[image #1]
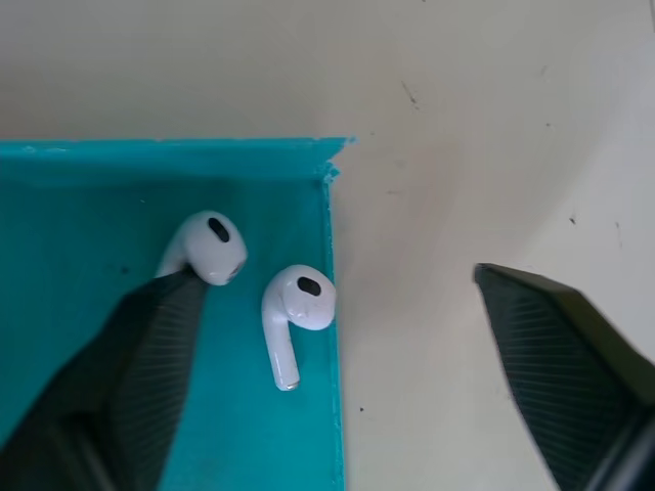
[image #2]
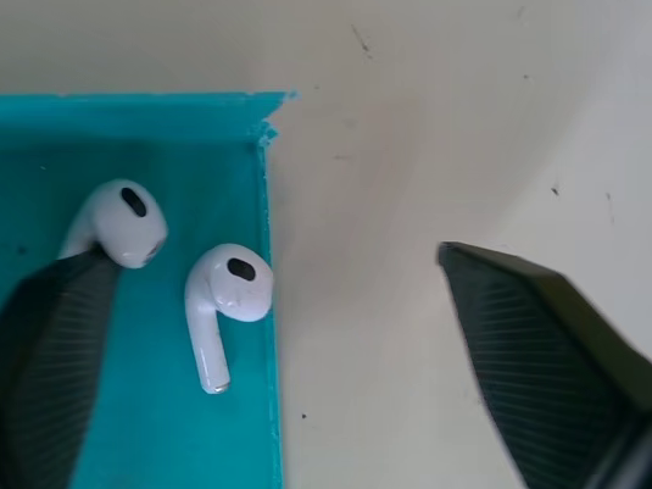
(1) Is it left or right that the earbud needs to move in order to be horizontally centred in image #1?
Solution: Right
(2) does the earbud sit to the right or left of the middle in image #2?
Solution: Left
